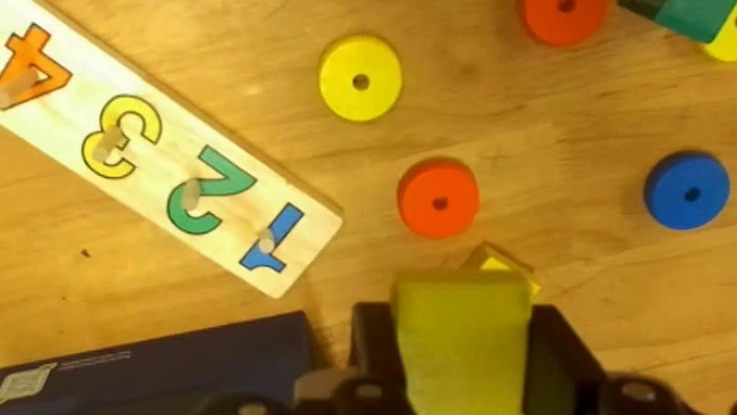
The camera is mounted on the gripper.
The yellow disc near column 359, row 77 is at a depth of 35.4 cm.
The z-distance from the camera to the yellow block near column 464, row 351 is 16.3 cm.
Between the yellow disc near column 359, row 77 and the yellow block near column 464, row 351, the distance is 21.2 cm.
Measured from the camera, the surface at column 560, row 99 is 37.3 cm away.
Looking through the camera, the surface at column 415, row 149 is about 37.5 cm away.
